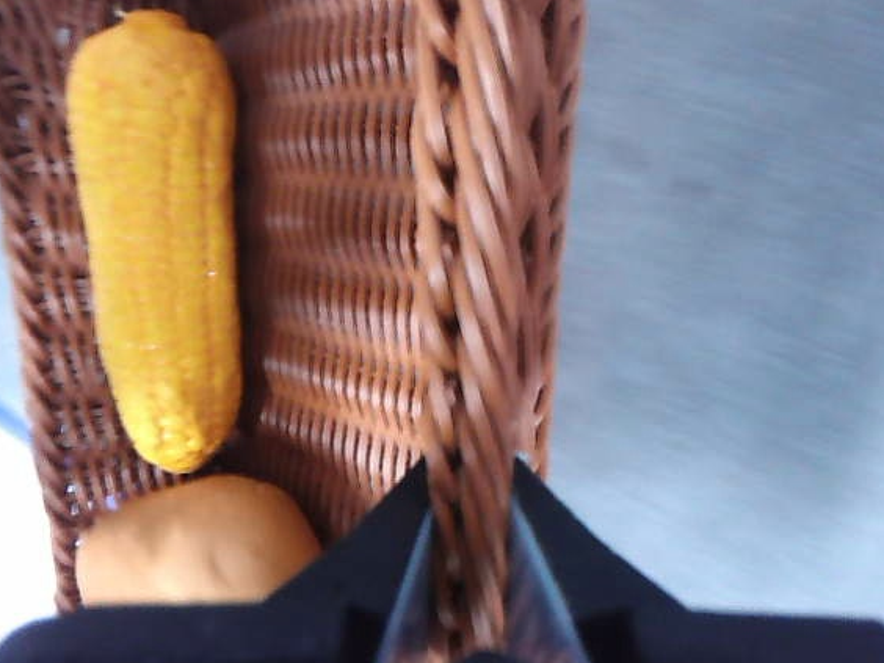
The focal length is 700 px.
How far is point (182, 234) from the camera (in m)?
0.197
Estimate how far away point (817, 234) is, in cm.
23.6
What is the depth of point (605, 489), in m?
0.278
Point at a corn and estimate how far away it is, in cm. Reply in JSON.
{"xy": [149, 86], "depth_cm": 18.6}
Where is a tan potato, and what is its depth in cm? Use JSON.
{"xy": [217, 539], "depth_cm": 19.3}
